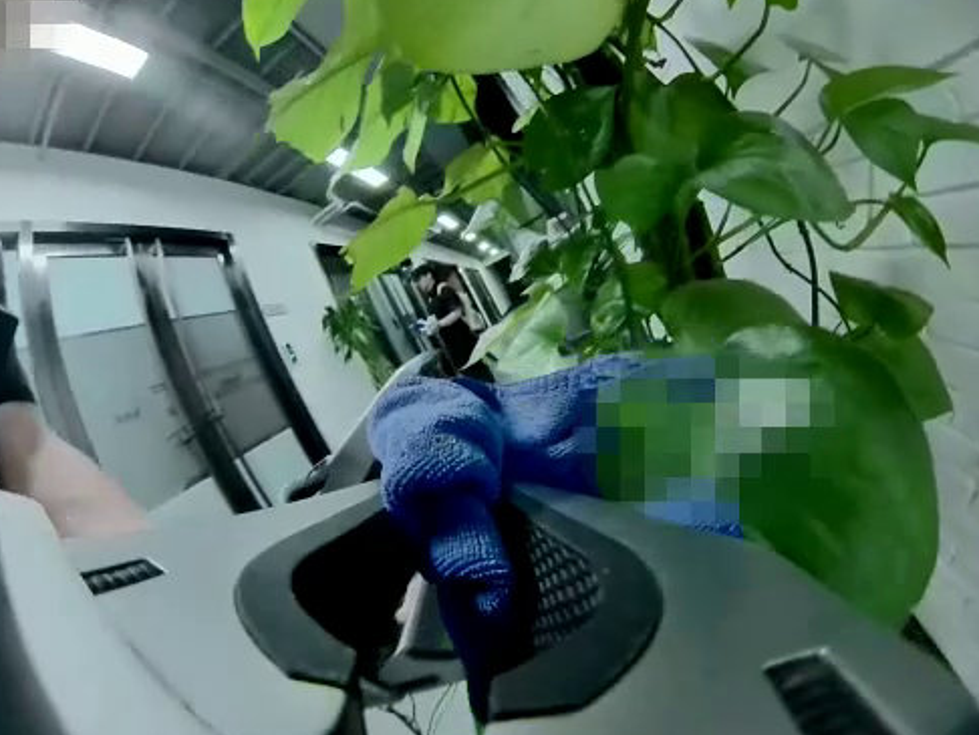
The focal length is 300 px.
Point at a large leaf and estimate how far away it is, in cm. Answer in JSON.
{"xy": [405, 216], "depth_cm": 45.1}
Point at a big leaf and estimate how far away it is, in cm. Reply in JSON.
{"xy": [567, 137], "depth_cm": 25.2}
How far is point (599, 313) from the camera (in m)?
0.27
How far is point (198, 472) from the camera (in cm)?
154.2
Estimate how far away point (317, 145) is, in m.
0.25
